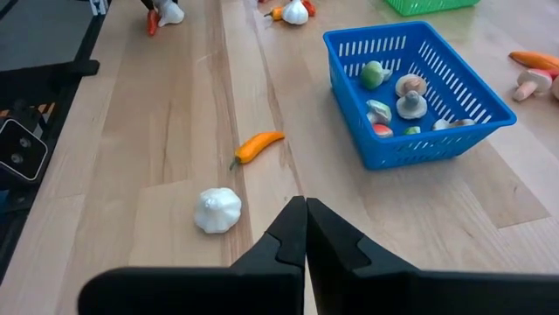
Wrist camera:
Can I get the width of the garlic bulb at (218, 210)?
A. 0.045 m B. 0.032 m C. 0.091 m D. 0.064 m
B.
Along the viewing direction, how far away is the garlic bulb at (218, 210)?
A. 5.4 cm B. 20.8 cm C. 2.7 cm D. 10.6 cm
B.
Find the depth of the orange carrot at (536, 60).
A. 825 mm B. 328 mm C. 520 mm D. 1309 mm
B.
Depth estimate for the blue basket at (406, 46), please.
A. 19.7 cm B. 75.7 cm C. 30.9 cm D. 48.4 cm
C.
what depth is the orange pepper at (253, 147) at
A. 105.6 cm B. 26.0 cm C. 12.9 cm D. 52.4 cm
B.
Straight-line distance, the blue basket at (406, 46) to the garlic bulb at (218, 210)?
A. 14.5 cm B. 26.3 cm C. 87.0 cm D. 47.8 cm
B.
